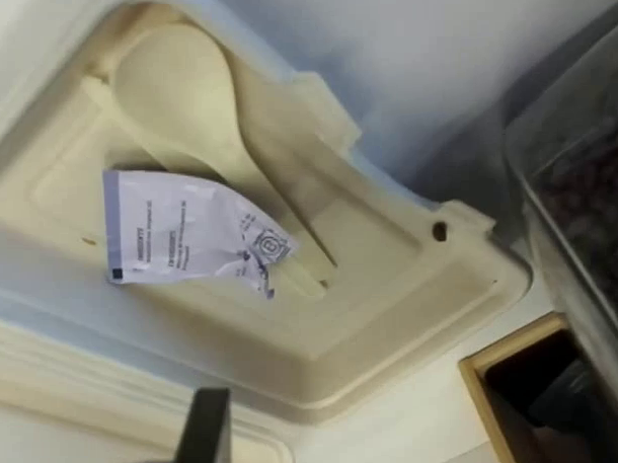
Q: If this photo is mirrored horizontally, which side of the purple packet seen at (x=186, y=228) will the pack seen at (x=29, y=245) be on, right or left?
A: Right.
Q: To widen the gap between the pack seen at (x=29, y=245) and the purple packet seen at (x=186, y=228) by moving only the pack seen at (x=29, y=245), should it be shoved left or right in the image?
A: Left.
